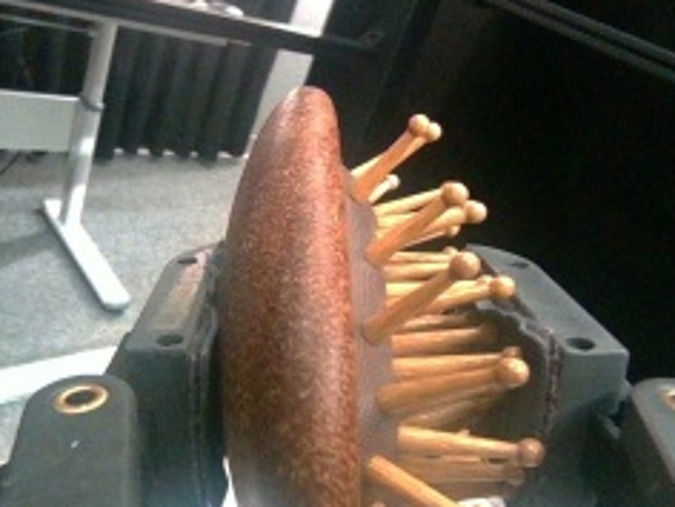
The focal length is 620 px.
Query: Range to point <550, 87>? Tell me briefly.
Result: Point <550, 87> appears at a camera distance of 1219 mm.
Query: How far is point <667, 496> from where the picture was taken? Answer in a sentence.
Result: The distance from the camera to point <667, 496> comes out to 64 mm.
Query: what depth is the brush at <313, 405> at
Answer in a sentence.
Result: From the lens, the brush at <313, 405> is about 73 mm away.
Query: What distance separates point <476, 38> from the camera? Tell me briefly.
Result: The distance between the lens and point <476, 38> is 1333 mm.
Query: How far are point <476, 38> and the brush at <313, 405> from each other? Answer in a sentence.
Result: The direct distance between point <476, 38> and the brush at <313, 405> works out to 1374 mm.
